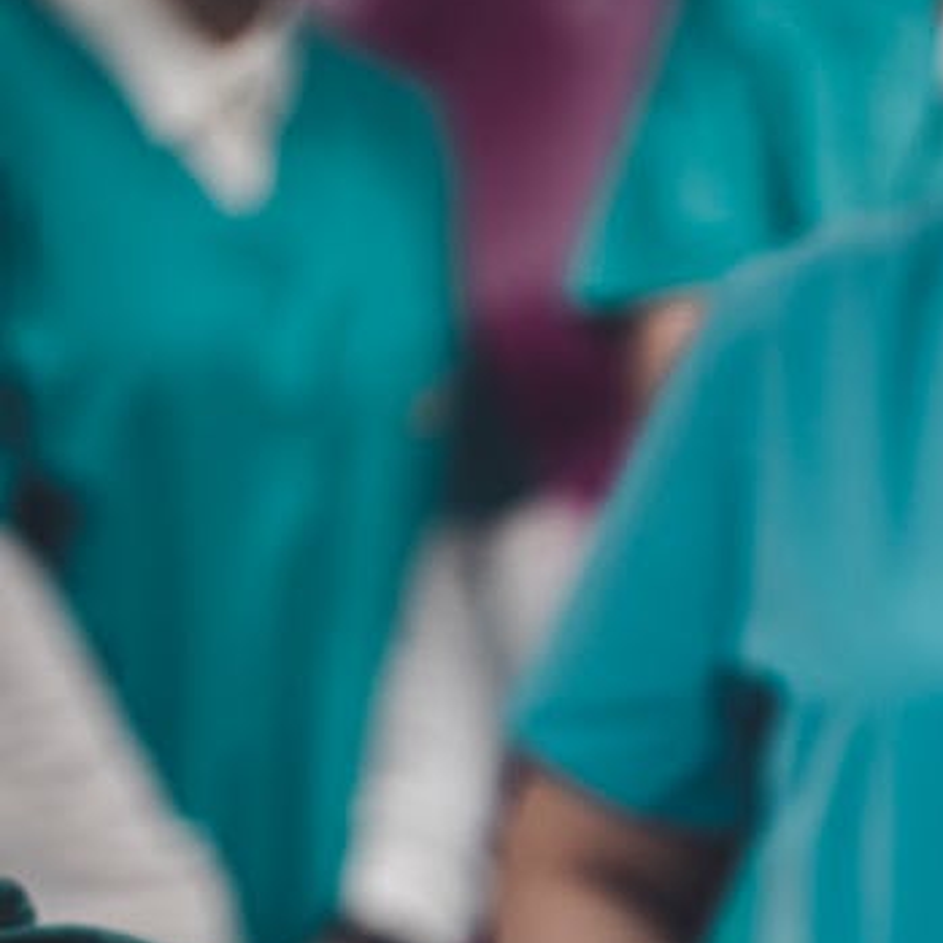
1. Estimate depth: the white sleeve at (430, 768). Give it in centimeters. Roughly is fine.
332
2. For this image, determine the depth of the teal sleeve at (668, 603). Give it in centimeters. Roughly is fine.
260
